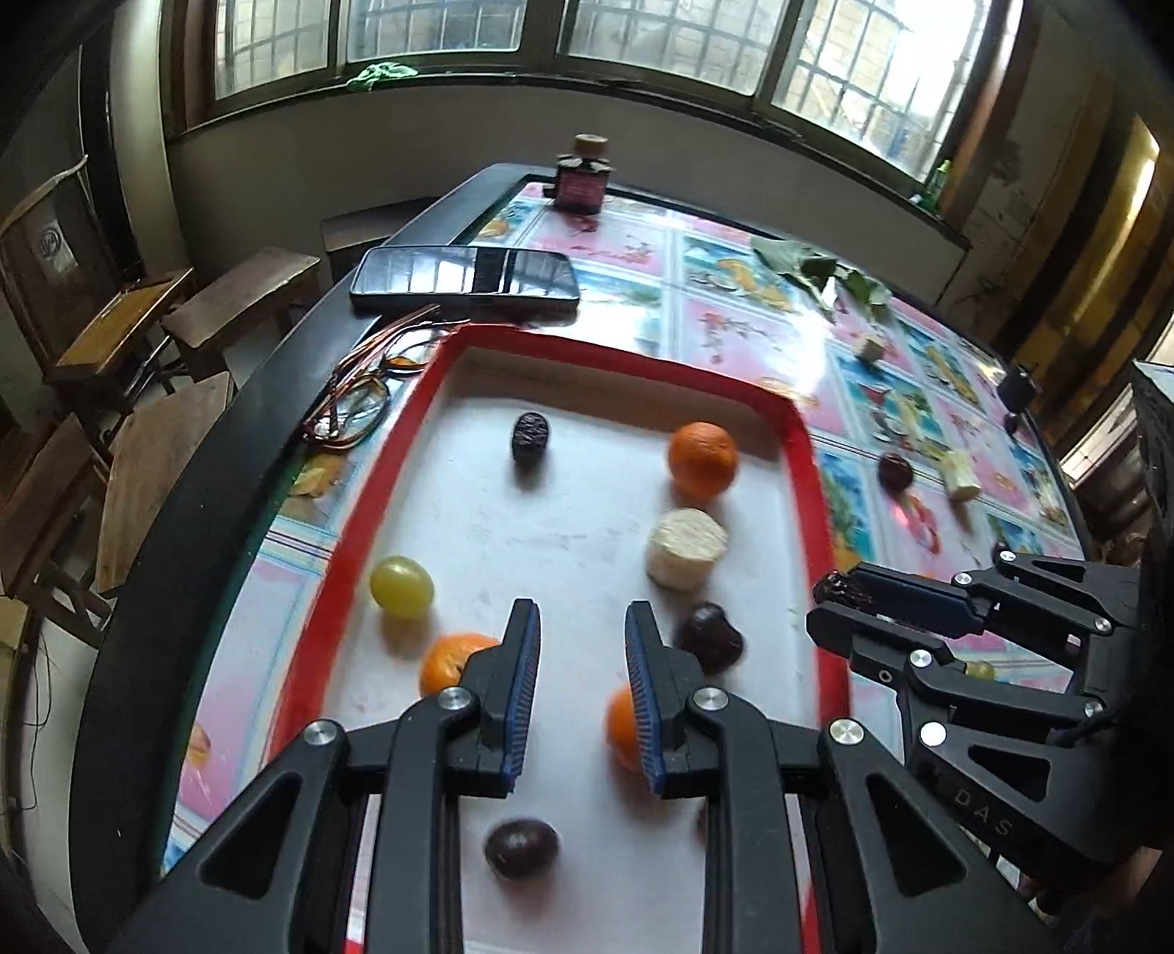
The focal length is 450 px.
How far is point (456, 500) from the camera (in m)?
0.20
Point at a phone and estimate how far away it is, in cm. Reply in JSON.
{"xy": [511, 282], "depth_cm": 29.3}
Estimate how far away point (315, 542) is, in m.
0.18
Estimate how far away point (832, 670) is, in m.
0.16
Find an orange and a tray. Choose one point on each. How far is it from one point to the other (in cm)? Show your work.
Orange: pixel (703, 455), depth ≈ 19.8 cm
Tray: pixel (560, 538), depth ≈ 19.7 cm
Offset in the image plane ≈ 7.4 cm
Depth offset = 19.8 − 19.7 = 0.1 cm
Total distance = √(offset in the image plane² + depth offset²) = √(7.4² + 0.1²) = 7.4 cm
